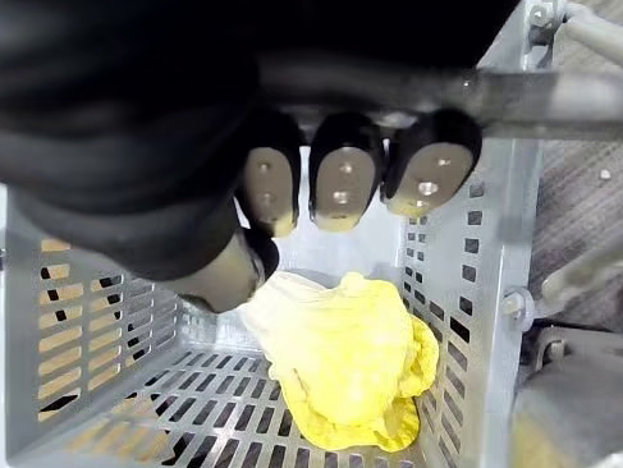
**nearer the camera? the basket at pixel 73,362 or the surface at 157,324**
the basket at pixel 73,362

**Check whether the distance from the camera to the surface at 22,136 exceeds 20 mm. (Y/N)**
Y

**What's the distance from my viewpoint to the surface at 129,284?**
294 mm

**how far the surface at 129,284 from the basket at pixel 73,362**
70 mm

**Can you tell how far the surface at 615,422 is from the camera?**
184 mm

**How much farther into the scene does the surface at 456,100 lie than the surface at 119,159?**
27 mm

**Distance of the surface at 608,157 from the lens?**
597 mm

